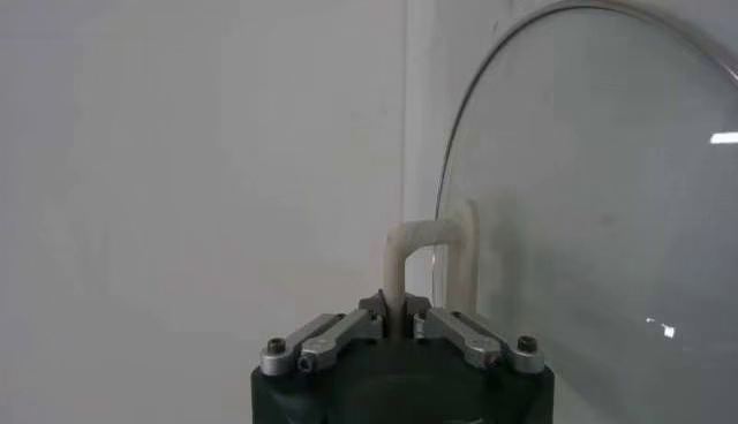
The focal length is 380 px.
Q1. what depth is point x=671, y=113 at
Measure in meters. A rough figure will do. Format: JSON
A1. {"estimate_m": 0.12}

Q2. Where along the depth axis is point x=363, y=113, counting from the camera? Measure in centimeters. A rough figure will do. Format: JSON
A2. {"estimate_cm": 51}

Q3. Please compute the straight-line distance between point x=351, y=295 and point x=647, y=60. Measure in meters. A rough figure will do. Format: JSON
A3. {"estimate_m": 0.47}

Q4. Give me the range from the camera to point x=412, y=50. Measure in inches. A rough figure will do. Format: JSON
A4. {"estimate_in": 18}

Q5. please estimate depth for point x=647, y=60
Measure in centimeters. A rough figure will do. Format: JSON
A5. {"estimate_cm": 12}

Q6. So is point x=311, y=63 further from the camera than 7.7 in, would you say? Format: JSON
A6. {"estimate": true}

